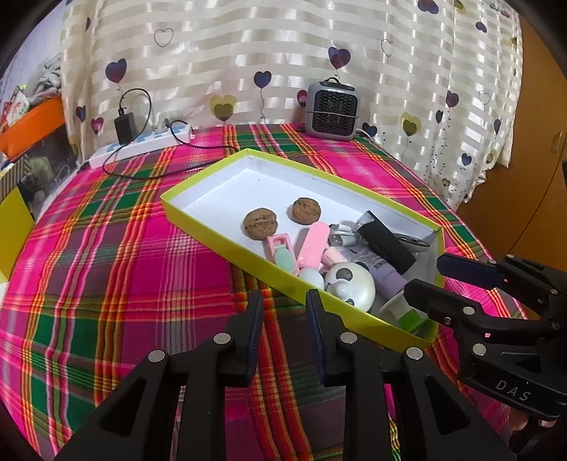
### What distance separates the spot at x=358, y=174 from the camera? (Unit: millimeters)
335

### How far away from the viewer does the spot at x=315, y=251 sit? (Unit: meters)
0.18

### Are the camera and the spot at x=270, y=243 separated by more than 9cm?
Yes.

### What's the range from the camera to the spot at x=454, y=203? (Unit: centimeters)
70

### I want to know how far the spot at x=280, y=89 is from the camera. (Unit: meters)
0.44

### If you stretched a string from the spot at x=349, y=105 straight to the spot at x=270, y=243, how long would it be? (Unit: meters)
0.39

